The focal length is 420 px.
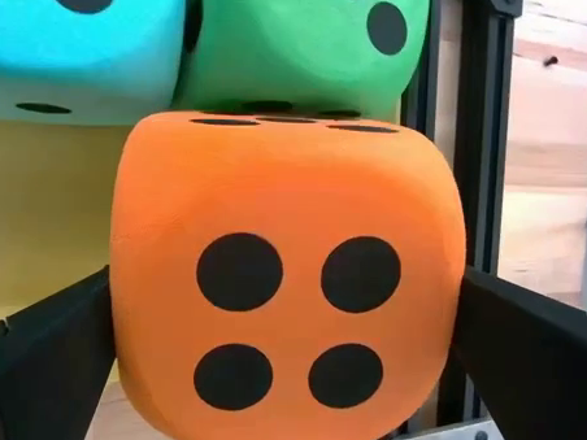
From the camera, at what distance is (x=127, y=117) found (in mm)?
152

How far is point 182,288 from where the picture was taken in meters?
0.09

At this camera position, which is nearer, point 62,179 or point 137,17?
point 137,17

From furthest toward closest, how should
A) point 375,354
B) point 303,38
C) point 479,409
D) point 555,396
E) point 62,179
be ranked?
1. point 479,409
2. point 62,179
3. point 303,38
4. point 375,354
5. point 555,396

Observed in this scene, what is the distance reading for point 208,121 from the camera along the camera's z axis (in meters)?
0.10

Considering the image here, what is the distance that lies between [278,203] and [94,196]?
0.419 feet

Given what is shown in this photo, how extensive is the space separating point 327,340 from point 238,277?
25mm

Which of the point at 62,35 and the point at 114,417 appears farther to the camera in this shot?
the point at 114,417

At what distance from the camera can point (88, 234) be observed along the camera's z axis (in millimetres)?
182

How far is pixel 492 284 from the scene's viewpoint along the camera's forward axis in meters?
0.10

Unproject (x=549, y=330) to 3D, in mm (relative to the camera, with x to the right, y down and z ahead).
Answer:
(44, 19, 77)

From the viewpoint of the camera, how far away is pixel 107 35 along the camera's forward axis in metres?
0.11

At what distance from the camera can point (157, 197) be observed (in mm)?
84

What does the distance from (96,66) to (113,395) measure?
0.15 meters

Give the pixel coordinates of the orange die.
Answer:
(282, 277)

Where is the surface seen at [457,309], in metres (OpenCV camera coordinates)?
(0.038, 0.021, 0.102)

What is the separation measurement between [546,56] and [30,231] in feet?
1.08

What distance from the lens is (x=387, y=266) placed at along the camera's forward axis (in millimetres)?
95
